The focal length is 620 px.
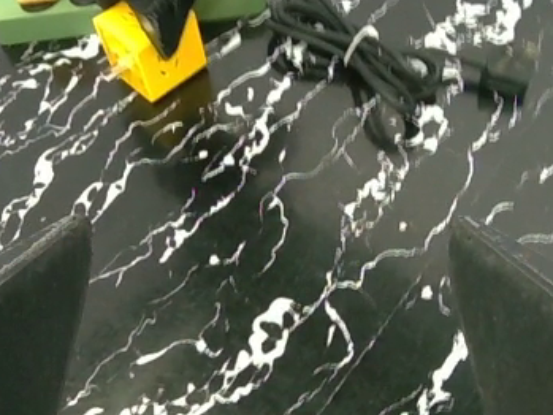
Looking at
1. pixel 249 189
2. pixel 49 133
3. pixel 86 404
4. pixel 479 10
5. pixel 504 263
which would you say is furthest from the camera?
pixel 479 10

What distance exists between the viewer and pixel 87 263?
15.2cm

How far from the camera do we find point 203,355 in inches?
14.88

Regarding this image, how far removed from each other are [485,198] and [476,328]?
0.306m

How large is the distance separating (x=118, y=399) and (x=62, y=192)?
16.3 centimetres

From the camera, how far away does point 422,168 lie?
438mm

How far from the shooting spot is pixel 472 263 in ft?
0.435

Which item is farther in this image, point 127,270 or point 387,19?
point 387,19

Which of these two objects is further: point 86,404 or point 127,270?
point 127,270

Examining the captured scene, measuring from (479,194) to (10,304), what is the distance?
0.366 metres

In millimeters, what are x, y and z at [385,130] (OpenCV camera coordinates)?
(81, -58, 459)

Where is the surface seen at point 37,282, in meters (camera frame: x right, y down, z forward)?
(-0.045, 0.014, 0.118)

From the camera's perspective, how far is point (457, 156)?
0.441 meters

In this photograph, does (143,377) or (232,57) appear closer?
(143,377)

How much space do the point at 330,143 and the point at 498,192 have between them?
122 mm

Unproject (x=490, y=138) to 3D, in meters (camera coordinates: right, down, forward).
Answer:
(0.155, -0.050, 0.447)

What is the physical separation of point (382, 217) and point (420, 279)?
5.0 centimetres

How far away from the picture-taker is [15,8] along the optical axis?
1.754 feet

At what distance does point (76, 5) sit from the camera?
1.740ft

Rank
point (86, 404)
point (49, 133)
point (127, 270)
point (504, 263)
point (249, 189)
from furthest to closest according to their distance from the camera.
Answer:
point (49, 133) > point (249, 189) > point (127, 270) > point (86, 404) > point (504, 263)

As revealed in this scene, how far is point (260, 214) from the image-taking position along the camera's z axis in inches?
16.87

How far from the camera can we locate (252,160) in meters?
0.455

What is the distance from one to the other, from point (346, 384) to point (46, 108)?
0.324 m
